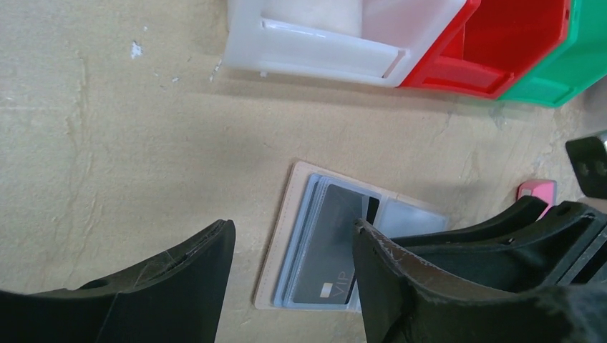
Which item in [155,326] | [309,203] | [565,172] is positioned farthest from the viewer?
[565,172]

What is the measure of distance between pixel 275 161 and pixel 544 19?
23.0cm

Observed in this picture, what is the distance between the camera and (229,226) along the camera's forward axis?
5.35 inches

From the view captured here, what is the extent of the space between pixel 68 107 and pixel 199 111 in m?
0.061

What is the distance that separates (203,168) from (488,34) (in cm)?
26.3

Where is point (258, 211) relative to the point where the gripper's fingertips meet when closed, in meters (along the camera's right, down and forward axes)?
(-0.025, 0.000, 0.055)

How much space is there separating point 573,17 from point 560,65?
66mm

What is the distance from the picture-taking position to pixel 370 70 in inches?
7.58

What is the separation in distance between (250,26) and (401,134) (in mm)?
163

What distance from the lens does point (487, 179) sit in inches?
13.13

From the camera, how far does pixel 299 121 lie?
0.692 feet

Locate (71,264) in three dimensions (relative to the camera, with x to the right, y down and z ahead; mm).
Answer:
(-120, 46, 154)

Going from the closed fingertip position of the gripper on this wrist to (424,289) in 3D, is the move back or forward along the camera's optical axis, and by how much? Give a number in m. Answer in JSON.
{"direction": "back", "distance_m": 0.081}

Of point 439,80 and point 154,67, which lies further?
point 439,80

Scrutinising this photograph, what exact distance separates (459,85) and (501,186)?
0.174m

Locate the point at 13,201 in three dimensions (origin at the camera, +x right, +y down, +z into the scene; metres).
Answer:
(-0.136, 0.013, 0.141)

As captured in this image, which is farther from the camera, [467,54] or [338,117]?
[467,54]

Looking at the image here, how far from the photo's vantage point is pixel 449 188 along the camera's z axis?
0.992ft

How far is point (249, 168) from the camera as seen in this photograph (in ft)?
0.646

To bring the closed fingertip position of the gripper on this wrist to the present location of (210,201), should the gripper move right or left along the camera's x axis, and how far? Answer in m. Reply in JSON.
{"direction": "left", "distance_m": 0.051}

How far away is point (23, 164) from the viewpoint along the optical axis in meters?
0.141

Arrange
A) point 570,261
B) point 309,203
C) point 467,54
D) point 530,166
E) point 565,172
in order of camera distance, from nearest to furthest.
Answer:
point 570,261, point 309,203, point 467,54, point 530,166, point 565,172

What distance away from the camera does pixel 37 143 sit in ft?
0.469

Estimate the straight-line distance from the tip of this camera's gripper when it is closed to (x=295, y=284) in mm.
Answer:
82

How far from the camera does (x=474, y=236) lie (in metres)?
0.215

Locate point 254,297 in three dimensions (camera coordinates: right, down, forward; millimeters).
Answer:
(-37, 84, 208)

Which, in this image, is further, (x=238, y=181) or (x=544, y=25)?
(x=544, y=25)
